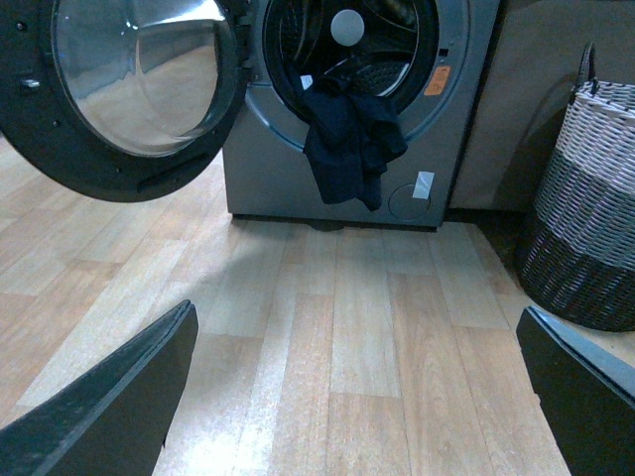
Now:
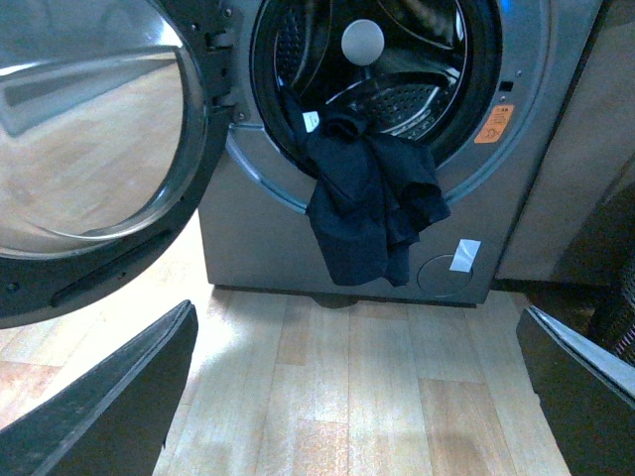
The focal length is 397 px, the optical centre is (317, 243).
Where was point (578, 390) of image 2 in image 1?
on the gripper
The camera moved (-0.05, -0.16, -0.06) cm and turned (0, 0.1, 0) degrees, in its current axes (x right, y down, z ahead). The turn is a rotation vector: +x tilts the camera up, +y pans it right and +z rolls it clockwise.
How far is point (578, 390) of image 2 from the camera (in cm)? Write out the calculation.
Same point in image 1: it moves with the camera, so can't triangulate
Depth by eye ≈ 8.0 cm
